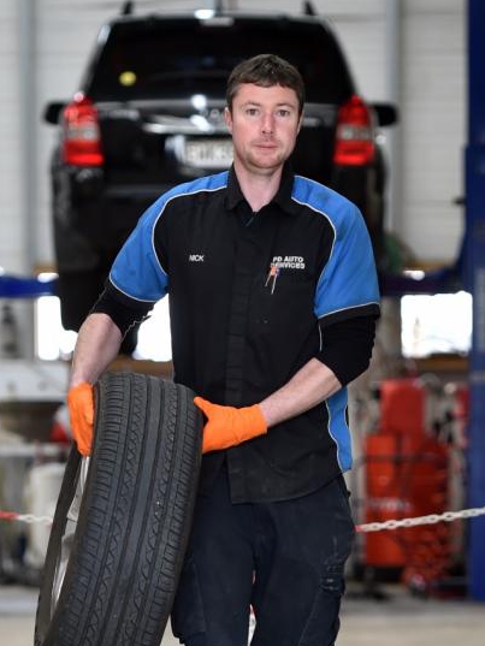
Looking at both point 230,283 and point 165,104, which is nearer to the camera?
point 230,283

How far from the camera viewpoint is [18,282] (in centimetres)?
1341

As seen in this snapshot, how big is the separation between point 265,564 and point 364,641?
5.96m

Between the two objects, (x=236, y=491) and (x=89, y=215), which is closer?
(x=236, y=491)

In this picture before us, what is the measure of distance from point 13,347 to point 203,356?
1843 cm

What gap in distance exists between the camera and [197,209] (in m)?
5.34

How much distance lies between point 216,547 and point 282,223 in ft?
2.34

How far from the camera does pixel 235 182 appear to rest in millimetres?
5320

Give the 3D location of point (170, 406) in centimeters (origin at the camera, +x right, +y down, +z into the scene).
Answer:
(-15, 17, 505)

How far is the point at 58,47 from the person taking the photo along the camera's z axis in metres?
23.9

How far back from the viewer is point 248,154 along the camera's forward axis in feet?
17.0

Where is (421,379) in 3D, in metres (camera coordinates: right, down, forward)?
(1.23, 0.39, 17.05)

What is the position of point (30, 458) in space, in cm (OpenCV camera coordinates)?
(-144, 92, 1682)

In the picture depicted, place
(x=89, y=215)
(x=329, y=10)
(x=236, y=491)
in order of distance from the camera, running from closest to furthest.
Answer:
(x=236, y=491), (x=89, y=215), (x=329, y=10)

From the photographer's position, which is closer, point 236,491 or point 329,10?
point 236,491

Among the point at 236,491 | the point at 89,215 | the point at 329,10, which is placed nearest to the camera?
the point at 236,491

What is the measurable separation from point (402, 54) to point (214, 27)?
12.2 metres

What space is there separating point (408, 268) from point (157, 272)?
18.1 meters

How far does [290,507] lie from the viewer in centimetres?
510

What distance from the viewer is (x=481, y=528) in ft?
43.5

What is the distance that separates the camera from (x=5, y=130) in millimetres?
24106

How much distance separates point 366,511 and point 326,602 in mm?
9931

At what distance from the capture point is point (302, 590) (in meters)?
5.08
